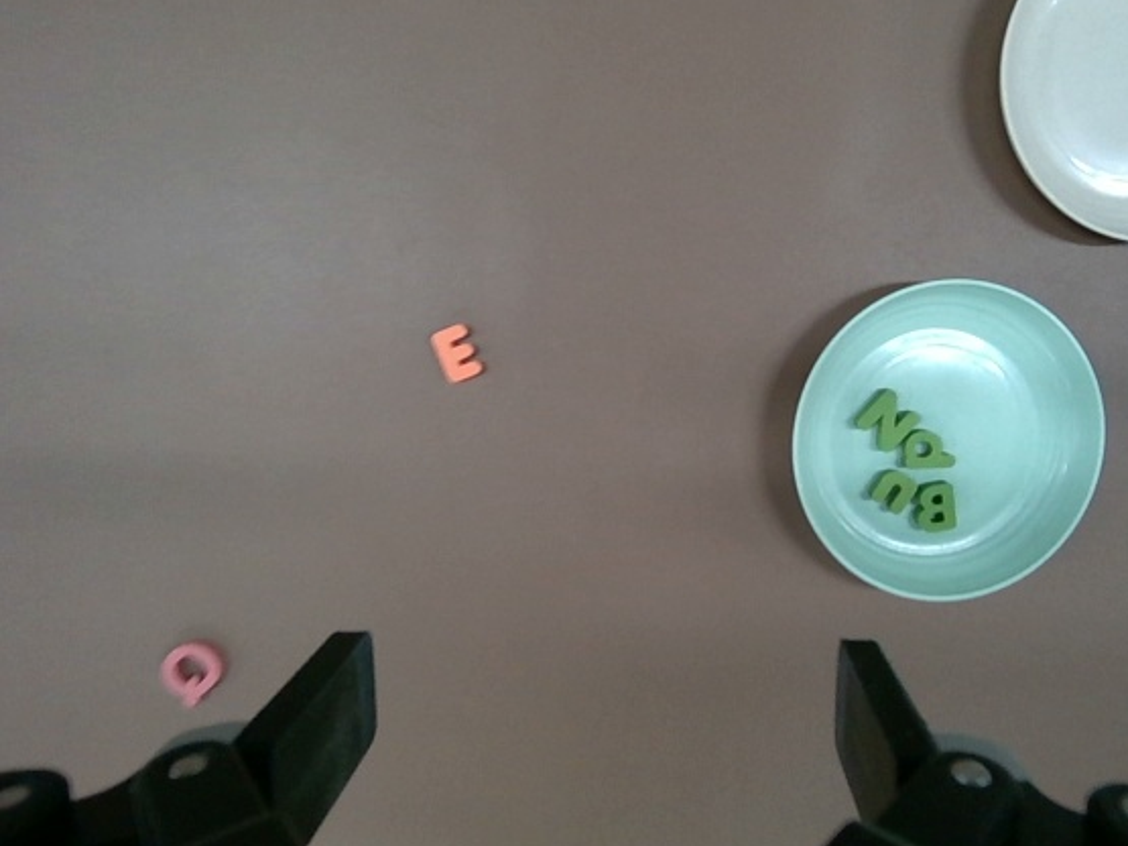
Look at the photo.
Does the pink letter at (194, 670) measure less than 8 cm from side to side? Answer yes or no.
yes
how far away is the green plate at (834, 432) from the camera in this shot
roughly 49.2 cm
From where this photo was taken, how far away is the pink letter at (194, 670)?
roughly 47.5 cm
